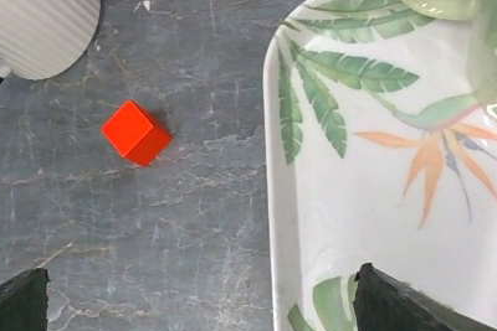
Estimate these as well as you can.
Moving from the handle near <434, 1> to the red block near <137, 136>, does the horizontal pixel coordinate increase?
no
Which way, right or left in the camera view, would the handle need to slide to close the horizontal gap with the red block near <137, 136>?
left
